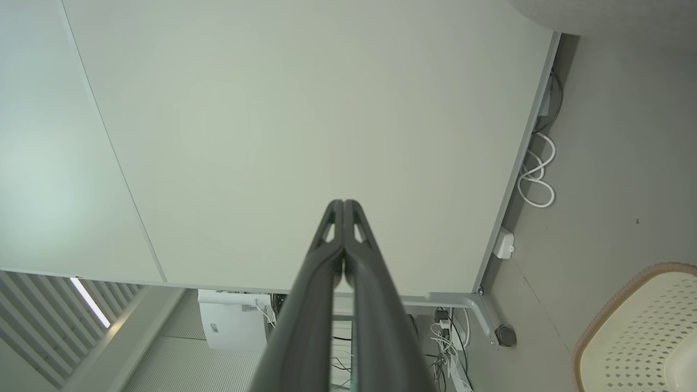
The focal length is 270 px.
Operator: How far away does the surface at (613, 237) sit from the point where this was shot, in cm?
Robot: 50.4
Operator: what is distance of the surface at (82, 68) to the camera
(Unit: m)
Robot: 0.632
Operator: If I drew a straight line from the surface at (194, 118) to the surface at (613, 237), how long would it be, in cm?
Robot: 98.9
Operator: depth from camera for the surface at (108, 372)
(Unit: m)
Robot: 2.046
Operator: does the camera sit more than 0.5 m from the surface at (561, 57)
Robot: Yes
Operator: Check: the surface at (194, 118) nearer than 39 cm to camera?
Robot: No
